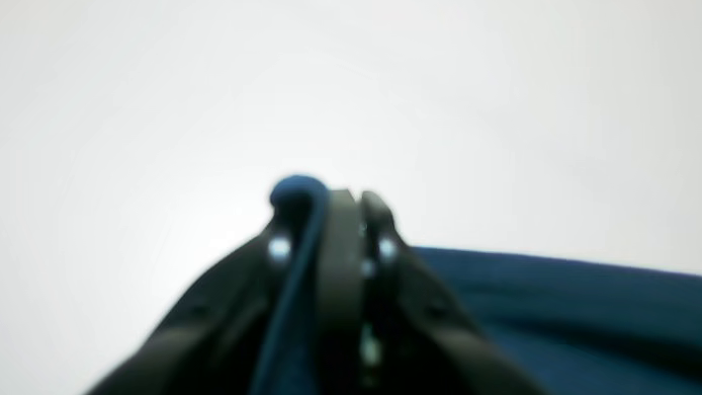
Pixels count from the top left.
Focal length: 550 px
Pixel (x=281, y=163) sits 9.3 inches from the camera.
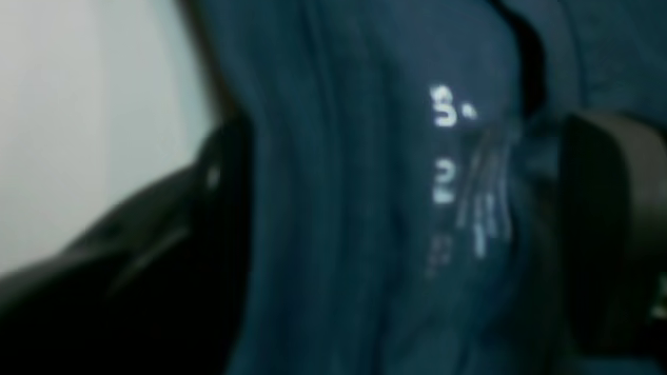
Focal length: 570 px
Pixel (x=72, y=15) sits 4.0 inches from the camera.
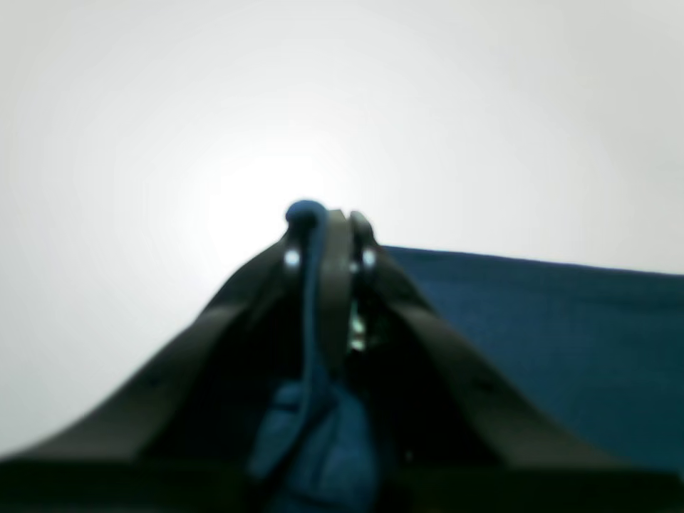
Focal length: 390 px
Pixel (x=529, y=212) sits 5.3 inches from the camera.
